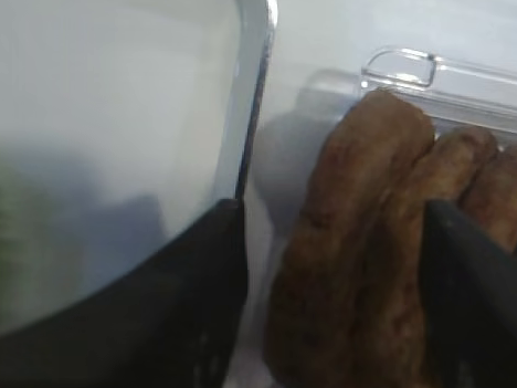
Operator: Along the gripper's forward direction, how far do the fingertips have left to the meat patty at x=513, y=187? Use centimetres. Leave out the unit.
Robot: 3.4
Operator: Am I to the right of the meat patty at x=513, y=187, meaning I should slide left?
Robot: no
